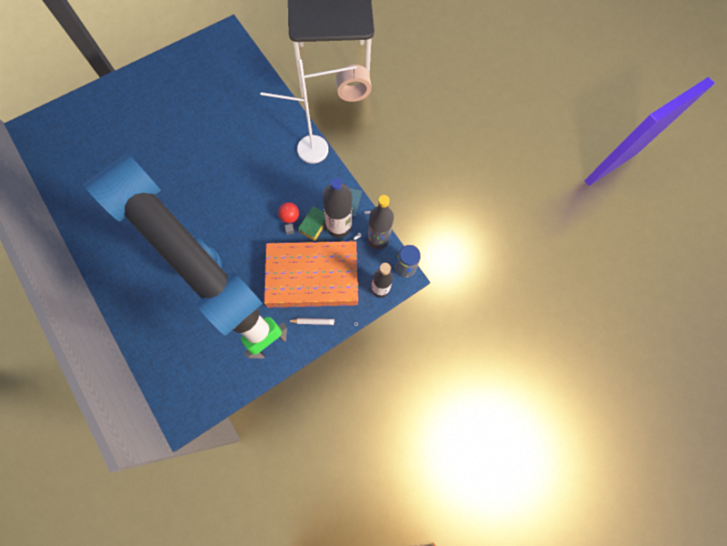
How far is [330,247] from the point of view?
149.4 cm

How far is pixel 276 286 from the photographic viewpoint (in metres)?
1.450

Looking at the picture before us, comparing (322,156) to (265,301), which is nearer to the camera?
(265,301)

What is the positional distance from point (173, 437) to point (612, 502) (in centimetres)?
198.0

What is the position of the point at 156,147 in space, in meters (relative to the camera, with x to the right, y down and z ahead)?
(-0.751, -0.454, 1.653)

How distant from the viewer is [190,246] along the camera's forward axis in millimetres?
943

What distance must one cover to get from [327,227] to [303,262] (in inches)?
5.87

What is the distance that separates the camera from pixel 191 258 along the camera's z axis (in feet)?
3.078

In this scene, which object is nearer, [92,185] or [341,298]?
[92,185]

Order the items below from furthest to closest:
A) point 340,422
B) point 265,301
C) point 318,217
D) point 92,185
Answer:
point 340,422
point 318,217
point 265,301
point 92,185

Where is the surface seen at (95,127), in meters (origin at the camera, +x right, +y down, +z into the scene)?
(-0.982, -0.532, 1.671)

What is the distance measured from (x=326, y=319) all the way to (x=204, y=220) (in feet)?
1.815

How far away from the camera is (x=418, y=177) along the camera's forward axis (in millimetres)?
2607

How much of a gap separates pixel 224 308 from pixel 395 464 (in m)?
1.528

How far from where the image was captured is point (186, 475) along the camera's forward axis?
211.5 cm

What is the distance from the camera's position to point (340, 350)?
2.304 meters

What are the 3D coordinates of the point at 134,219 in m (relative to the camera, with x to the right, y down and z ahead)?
(-0.462, -0.107, 0.916)

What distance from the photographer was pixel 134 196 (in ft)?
2.972

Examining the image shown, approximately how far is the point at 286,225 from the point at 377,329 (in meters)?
0.973

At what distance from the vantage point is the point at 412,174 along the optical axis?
2613mm

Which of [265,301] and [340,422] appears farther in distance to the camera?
[340,422]

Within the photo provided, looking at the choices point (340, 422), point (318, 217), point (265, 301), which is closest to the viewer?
point (265, 301)

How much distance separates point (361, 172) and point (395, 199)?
0.258 m
